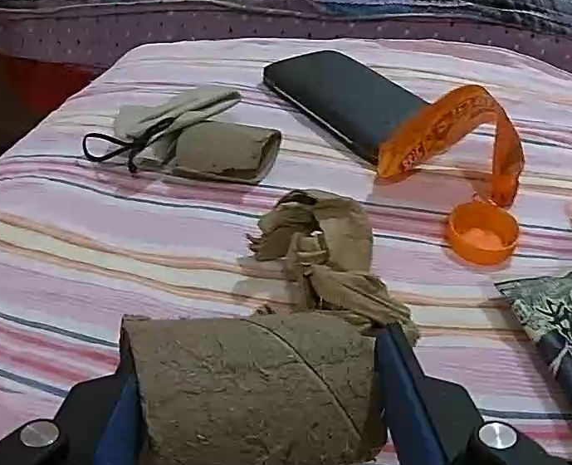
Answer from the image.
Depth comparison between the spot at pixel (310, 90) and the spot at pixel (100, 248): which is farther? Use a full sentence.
Comparing how far the spot at pixel (310, 90) and the spot at pixel (100, 248) are from the camera, the farther is the spot at pixel (310, 90).
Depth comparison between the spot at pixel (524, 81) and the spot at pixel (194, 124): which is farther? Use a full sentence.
Comparing how far the spot at pixel (524, 81) and the spot at pixel (194, 124) are from the camera, the farther is the spot at pixel (524, 81).
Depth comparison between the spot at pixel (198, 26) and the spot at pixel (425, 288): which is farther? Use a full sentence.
Comparing how far the spot at pixel (198, 26) and the spot at pixel (425, 288) are from the camera, the farther is the spot at pixel (198, 26).
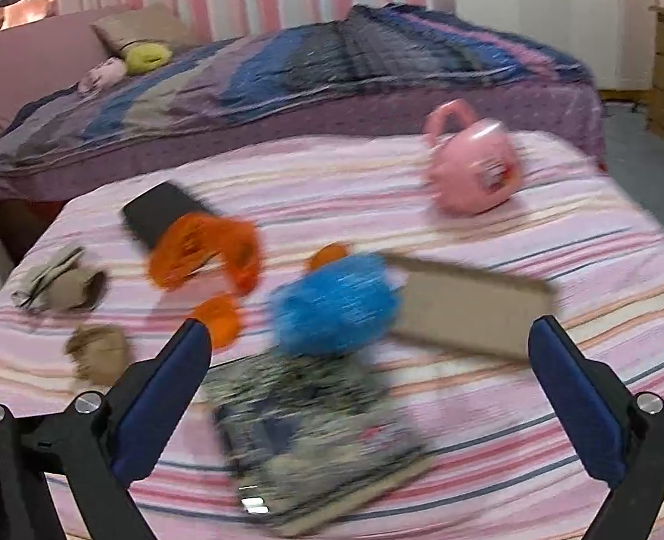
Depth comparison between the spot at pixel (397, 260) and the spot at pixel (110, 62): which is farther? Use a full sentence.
Comparing how far the spot at pixel (397, 260) and the spot at pixel (110, 62) are from the camera, the farther is the spot at pixel (110, 62).
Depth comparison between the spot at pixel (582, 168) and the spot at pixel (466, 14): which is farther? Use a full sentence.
Comparing how far the spot at pixel (582, 168) and the spot at pixel (466, 14) are from the camera, the farther is the spot at pixel (466, 14).
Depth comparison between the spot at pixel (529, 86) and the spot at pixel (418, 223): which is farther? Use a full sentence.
Comparing how far the spot at pixel (529, 86) and the spot at pixel (418, 223) are from the camera, the farther is the spot at pixel (529, 86).
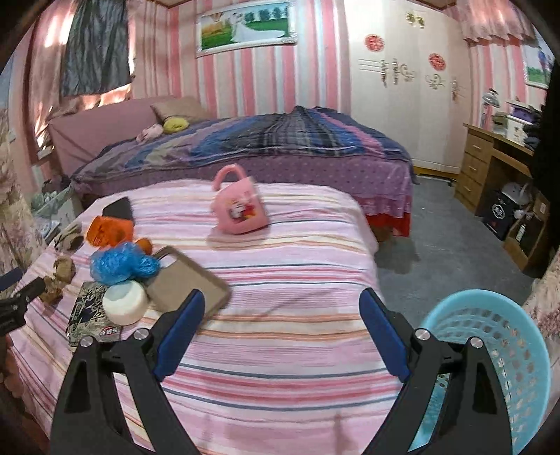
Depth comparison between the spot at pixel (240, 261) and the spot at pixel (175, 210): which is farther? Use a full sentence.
Comparing how far the spot at pixel (240, 261) and the spot at pixel (175, 210) are from the camera, the farther is the spot at pixel (175, 210).
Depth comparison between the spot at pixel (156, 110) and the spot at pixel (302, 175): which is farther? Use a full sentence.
Comparing how far the spot at pixel (156, 110) and the spot at pixel (302, 175) are from the camera, the farther is the spot at pixel (156, 110).
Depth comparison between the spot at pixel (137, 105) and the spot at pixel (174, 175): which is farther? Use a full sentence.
Comparing how far the spot at pixel (137, 105) and the spot at pixel (174, 175) are from the camera, the farther is the spot at pixel (137, 105).
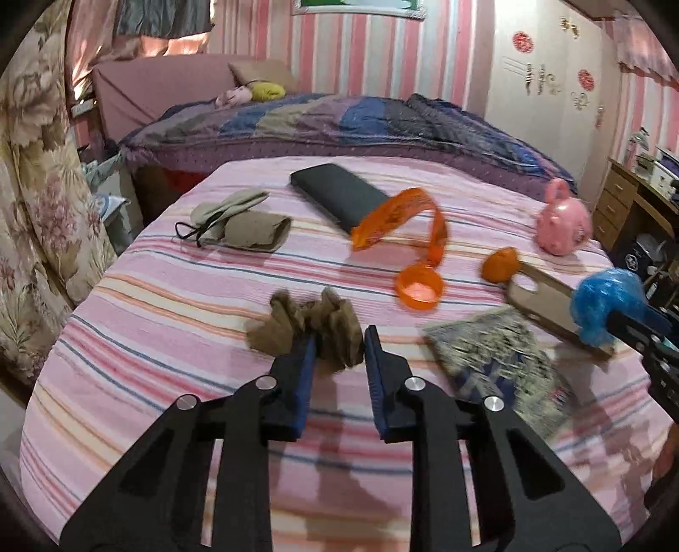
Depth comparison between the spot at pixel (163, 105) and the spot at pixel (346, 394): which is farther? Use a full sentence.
Comparing how far the spot at pixel (163, 105) and the spot at pixel (346, 394) are from the camera, the farther is the spot at pixel (163, 105).
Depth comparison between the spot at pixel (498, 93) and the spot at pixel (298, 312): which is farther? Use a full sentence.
Comparing how far the spot at pixel (498, 93) and the spot at pixel (298, 312) are from the camera, the farther is the spot at pixel (498, 93).
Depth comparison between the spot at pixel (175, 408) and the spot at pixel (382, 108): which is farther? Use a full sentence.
Comparing how far the spot at pixel (175, 408) and the spot at pixel (382, 108) are from the camera, the farther is the spot at pixel (382, 108).
